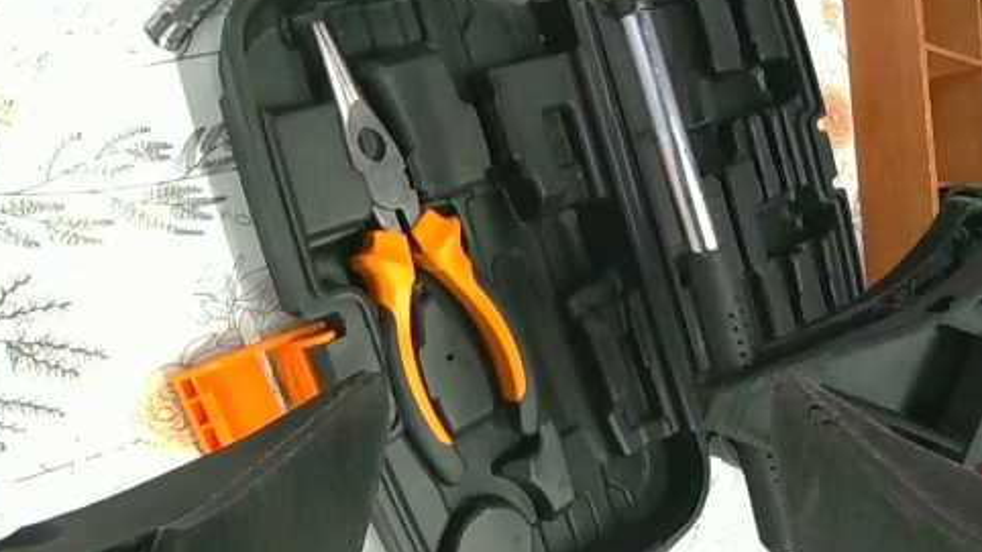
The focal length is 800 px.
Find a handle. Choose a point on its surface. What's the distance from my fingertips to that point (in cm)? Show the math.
Where the fingertips would meet: at (575, 389), depth: about 14.9 cm
Handle: at (384, 263), depth: about 26.4 cm
Ahead = object depth - fingertip depth = 26.4 - 14.9 = 11.5 cm
Right of the fingertips: about -6.7 cm
Down from the fingertips: about -2.7 cm
Straight-line distance = sqrt(ahead^2 + right^2 + down^2) = sqrt(11.5^2 + (-6.7)^2 + (-2.7)^2) = 13.6 cm
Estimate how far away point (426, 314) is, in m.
0.280
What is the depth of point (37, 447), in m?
0.221
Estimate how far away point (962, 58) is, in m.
0.515
